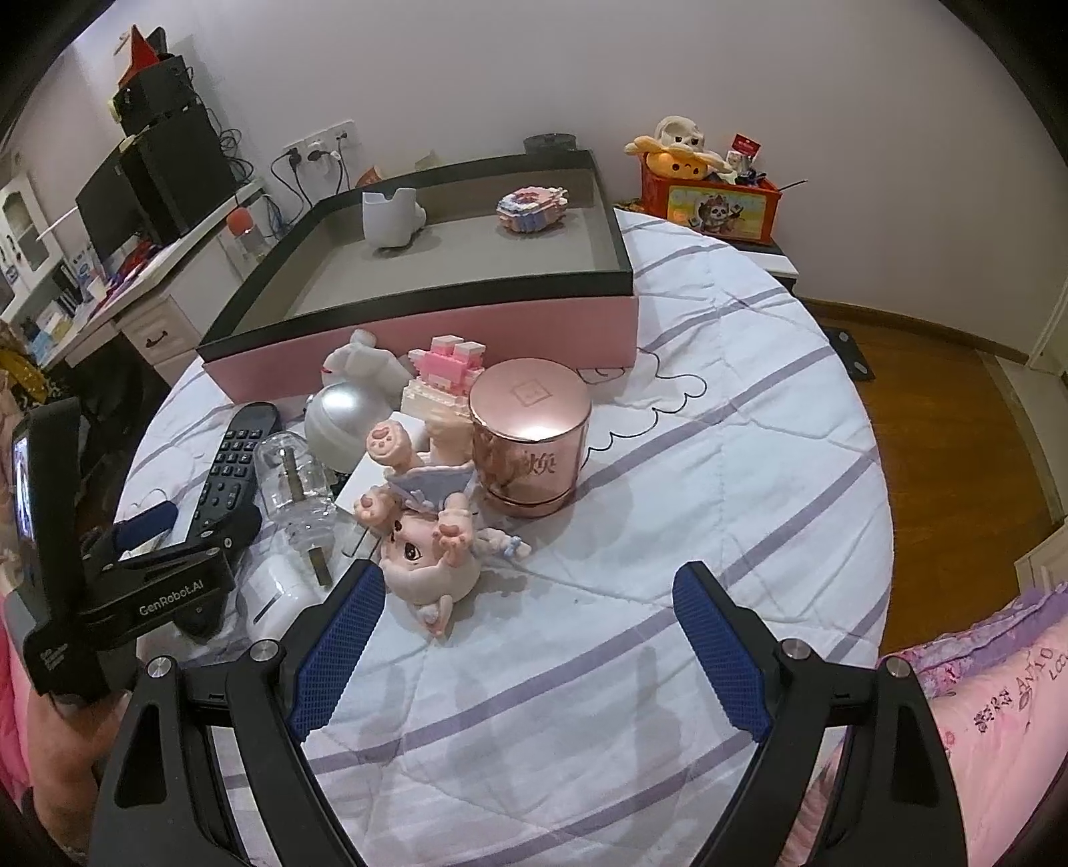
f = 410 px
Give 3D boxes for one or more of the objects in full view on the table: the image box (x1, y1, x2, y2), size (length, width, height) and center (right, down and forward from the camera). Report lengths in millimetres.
rose gold metallic jar: [470, 359, 591, 518]; [46, 42, 47]; [1, 4, 165] mm

